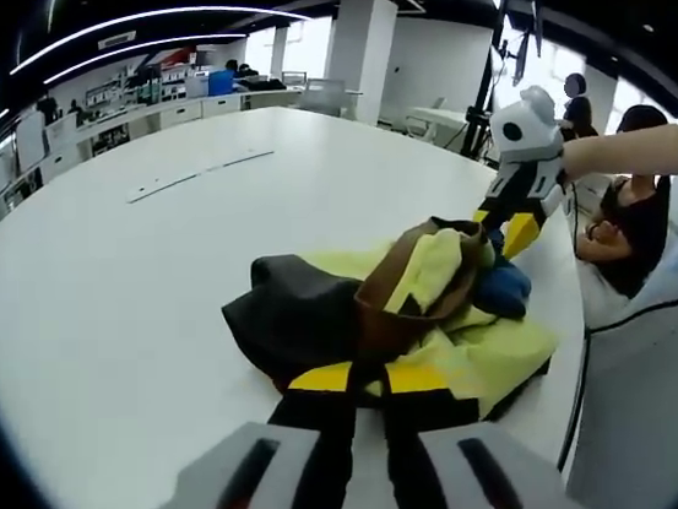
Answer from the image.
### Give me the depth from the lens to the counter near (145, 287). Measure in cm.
18.4 cm

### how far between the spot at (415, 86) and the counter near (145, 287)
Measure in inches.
202.2 in

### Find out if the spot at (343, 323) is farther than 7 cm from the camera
yes

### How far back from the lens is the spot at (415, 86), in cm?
393.0 cm

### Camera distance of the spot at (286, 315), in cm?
11.0 cm

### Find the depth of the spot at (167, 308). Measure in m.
0.172 m

